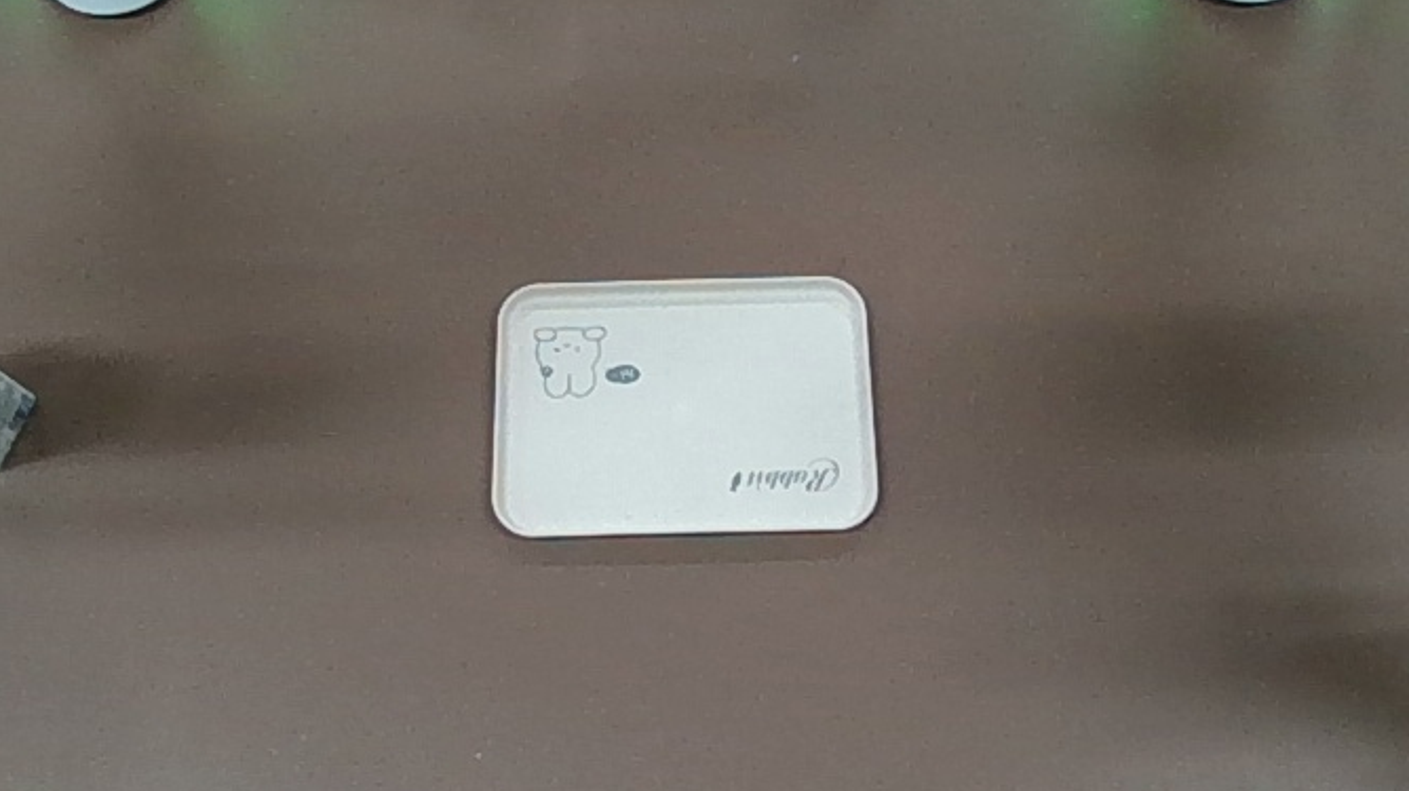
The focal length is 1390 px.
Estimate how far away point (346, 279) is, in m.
1.185
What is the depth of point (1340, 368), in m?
1.140
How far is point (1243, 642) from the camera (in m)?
1.058
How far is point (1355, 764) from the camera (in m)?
1.026
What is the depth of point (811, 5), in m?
1.263
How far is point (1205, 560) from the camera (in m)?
1.081
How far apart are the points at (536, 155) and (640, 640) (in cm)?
44.4
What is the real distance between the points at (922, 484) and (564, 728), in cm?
34.0
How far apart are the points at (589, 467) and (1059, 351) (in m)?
0.401
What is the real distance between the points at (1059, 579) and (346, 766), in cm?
56.3
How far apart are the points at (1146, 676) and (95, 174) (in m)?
0.974
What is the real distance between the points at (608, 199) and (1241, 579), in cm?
60.3
